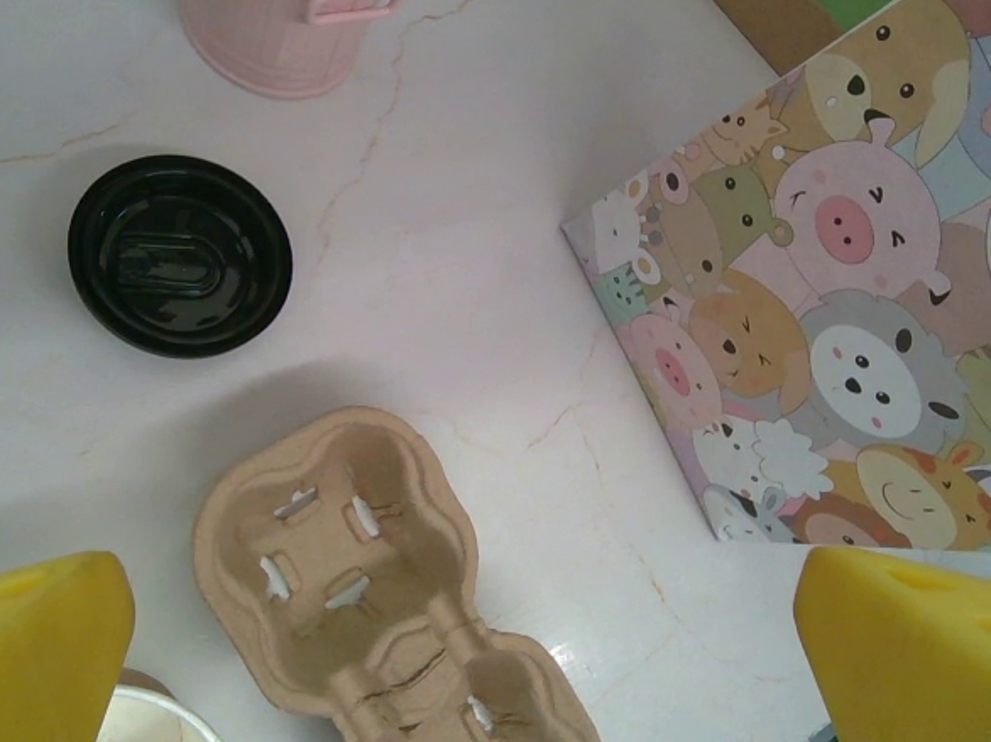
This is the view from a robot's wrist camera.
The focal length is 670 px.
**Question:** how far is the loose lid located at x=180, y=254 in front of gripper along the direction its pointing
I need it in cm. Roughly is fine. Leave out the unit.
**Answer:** 21

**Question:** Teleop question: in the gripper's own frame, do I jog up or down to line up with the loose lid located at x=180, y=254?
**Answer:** down

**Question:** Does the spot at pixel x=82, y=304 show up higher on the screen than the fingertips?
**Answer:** yes

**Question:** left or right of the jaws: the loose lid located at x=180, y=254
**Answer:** left

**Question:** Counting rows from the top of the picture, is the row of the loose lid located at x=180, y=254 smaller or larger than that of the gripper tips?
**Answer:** smaller

